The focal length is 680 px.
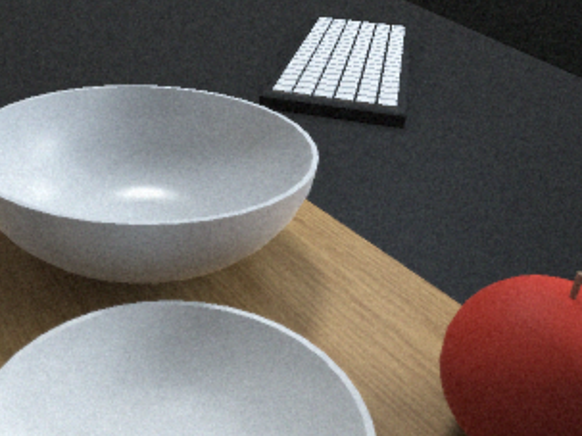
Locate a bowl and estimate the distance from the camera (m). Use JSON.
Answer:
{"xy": [139, 177], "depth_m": 0.436}

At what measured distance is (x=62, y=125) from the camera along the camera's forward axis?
419 mm

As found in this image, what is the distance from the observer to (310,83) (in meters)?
0.644

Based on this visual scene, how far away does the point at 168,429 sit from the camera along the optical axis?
26.1 centimetres

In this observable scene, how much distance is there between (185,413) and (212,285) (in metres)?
0.098

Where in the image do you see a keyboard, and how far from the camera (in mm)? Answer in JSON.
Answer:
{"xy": [344, 73], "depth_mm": 684}

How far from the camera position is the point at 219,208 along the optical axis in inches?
16.51

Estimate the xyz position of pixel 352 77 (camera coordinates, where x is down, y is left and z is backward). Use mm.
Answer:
(-138, -57, -674)

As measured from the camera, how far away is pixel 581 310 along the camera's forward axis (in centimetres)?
25.0

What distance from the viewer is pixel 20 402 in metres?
0.239

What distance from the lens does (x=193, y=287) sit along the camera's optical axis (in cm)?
35.3

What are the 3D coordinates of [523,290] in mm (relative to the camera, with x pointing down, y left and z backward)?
(27, -83, -260)

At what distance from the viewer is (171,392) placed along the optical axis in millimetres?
276
